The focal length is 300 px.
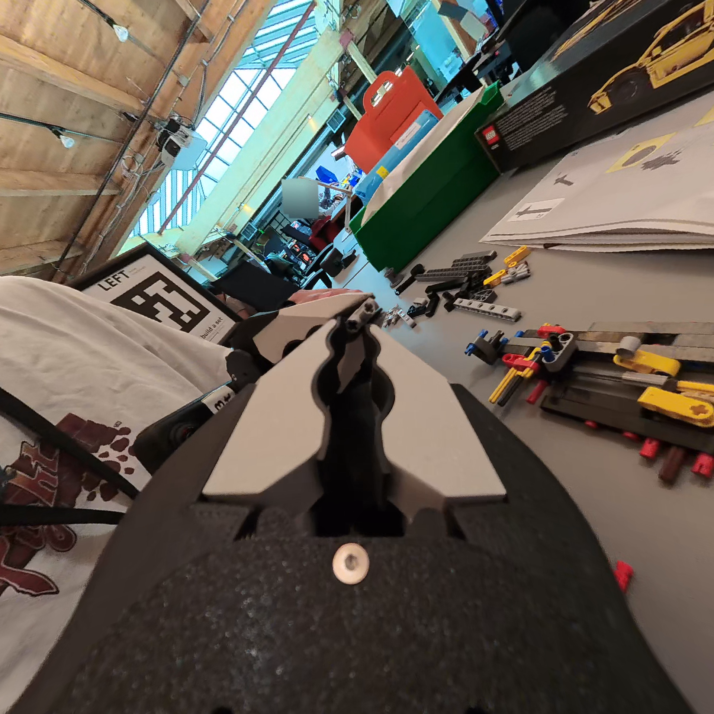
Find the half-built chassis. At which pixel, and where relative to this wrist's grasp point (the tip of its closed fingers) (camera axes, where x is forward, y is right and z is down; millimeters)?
(618, 367), offset (8, 141, 21)

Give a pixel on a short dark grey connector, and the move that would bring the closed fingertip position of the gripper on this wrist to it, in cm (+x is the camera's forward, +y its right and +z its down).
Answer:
(361,315), offset (-0.1, 0.3, -0.6)

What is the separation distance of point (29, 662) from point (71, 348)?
0.819ft

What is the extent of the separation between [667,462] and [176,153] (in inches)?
207.54

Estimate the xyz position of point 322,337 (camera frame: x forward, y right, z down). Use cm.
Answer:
(11.9, -1.4, -0.8)

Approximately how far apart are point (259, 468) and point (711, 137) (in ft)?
1.140

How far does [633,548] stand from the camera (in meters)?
0.116

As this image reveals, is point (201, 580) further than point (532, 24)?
No

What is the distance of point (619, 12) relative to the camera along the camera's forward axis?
0.946 feet

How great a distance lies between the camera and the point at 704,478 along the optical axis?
11.5cm

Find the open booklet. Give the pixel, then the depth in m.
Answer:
[618, 200], 0.225 m

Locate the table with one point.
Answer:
[573,480]

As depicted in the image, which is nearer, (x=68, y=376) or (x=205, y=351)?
(x=68, y=376)

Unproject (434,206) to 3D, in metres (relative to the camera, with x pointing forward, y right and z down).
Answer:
(0.484, 0.125, -0.243)

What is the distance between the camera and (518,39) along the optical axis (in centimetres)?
118.2

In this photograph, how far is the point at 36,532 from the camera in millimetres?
203

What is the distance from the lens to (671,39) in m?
0.230

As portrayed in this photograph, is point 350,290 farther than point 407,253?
No

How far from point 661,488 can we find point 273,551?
15.6 cm

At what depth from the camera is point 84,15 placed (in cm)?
275.1

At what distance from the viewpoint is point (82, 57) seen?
2.995 metres
